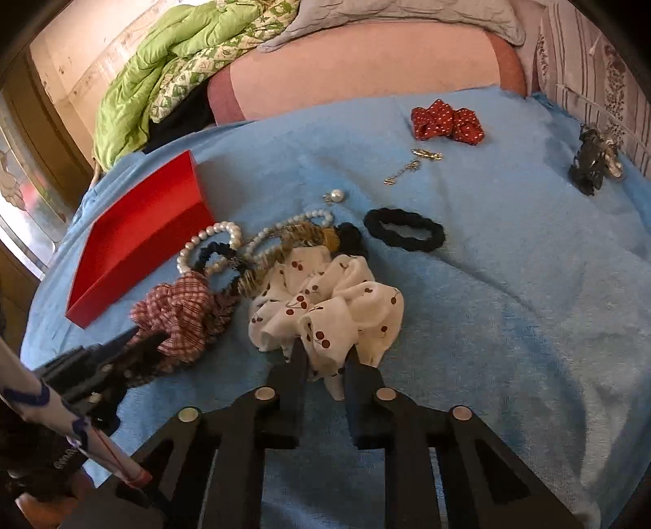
Camera-to-spot at (498,110) range (centimeters)? Digits only. 27.1
Camera-to-spot at (342,468) range (centimeters)? Digits only. 9.5
Camera-to-spot at (410,277) range (centimeters)? Digits only. 14.7
Camera-to-spot at (296,246) range (centimeters)? Digits only. 15.6
Camera-to-spot at (162,466) range (centimeters)? Digits only. 4.6
Camera-to-spot at (231,249) range (centimeters)? Digits only. 19.4
Depth of the spot at (330,219) from the viewer (centimeters)? Digits only. 19.6
What is the true 3D distance from the spot at (342,468) to the spot at (296,246) (centimeters)? Digits only. 13.0
